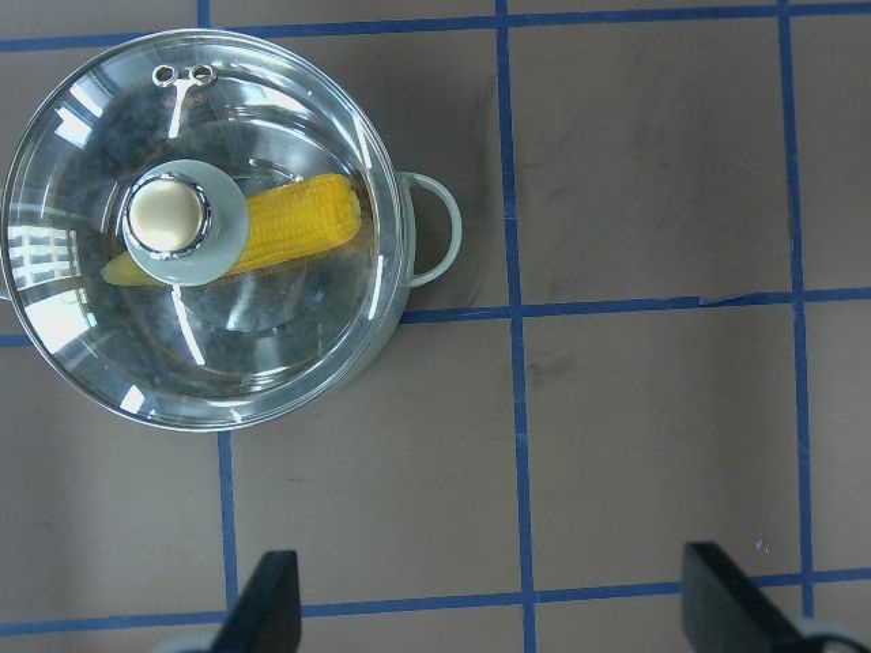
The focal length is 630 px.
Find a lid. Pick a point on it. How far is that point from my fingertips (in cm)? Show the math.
Where the fingertips would meet: at (486, 558), depth ~ 16.0 cm
Lid: at (301, 342), depth ~ 45.3 cm
Ahead = object depth - fingertip depth = 45.3 - 16.0 = 29.3 cm
Right of the fingertips ~ -11.3 cm
Down from the fingertips ~ -4.6 cm
Total distance = sqrt(ahead**2 + right**2 + down**2) = sqrt(29.3**2 + (-11.3)**2 + (-4.6)**2) = 31.7 cm
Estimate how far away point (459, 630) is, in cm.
52.2
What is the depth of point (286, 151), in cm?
45.0
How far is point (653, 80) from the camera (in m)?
0.52
